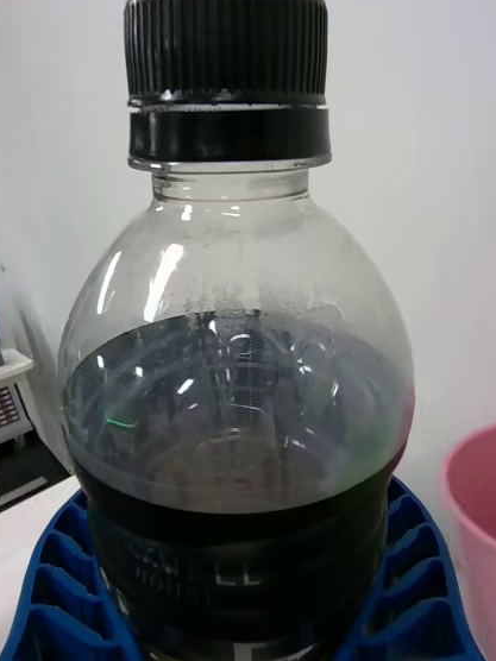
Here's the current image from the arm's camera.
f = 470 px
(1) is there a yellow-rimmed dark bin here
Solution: no
(2) Tell me the distance from the camera to the pink bin.
Solution: 249 mm
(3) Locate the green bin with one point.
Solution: I can't answer that: there isn't a green bin in the photo.
(4) What depth does the camera see the surface at (454,364) at?
Solution: 425 mm
